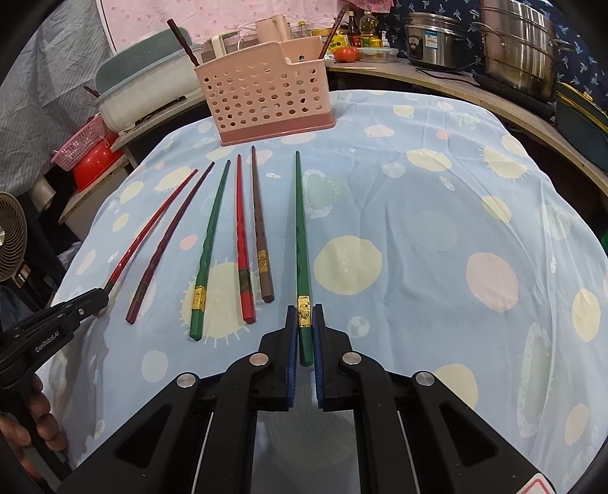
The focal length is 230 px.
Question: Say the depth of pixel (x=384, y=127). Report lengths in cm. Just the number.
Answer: 28.3

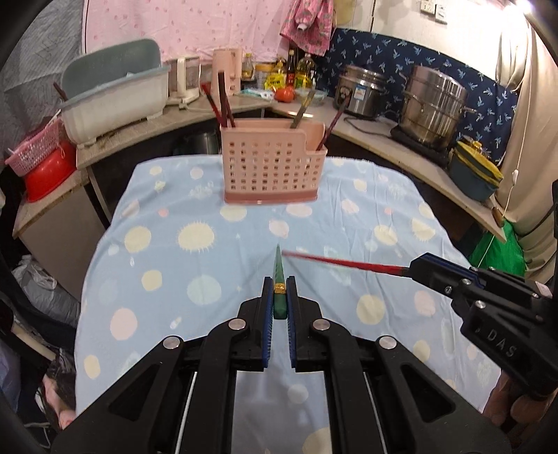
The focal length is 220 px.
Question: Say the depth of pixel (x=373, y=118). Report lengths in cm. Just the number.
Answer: 93.1

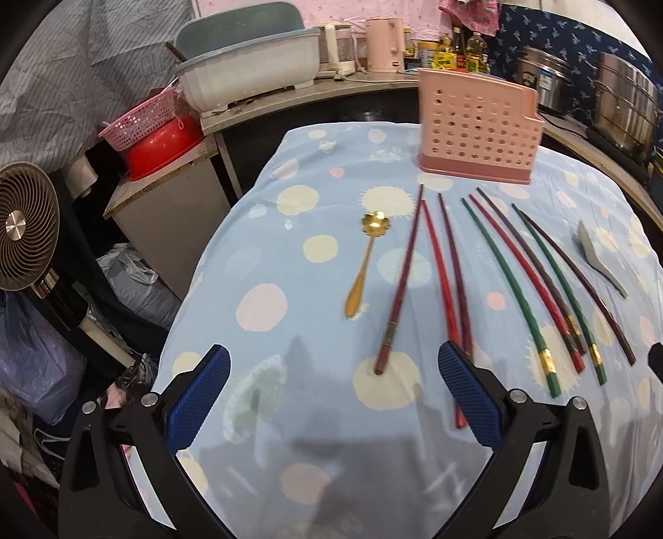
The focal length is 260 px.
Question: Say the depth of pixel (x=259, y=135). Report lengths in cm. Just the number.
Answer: 58.0

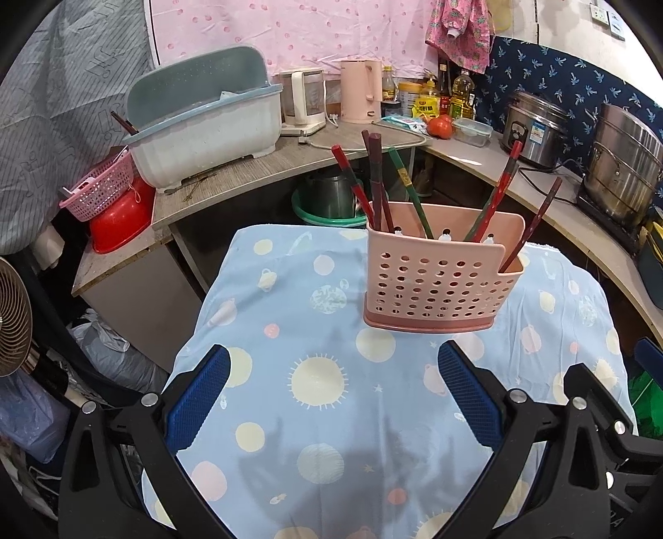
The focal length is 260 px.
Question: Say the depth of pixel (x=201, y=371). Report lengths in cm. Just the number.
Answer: 8.0

